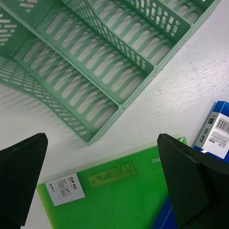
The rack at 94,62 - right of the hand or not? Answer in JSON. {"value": false}
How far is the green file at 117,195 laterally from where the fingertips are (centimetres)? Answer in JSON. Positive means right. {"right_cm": 2.2}
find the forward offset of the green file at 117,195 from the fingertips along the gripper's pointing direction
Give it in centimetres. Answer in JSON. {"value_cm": 2.8}
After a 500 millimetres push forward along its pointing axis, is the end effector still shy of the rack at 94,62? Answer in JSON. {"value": false}
